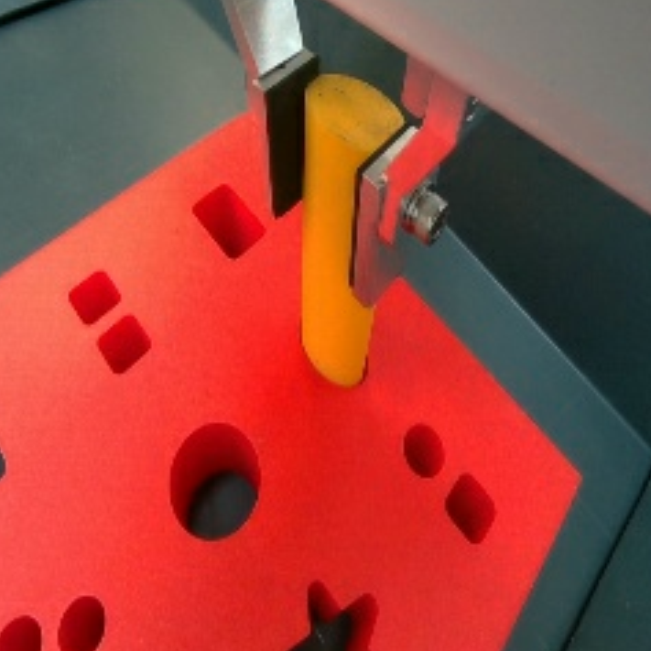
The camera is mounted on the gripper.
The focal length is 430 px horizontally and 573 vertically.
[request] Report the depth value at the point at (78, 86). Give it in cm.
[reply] 31.7 centimeters
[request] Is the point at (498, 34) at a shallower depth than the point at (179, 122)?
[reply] yes
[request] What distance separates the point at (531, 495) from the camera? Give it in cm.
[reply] 18.6 centimeters
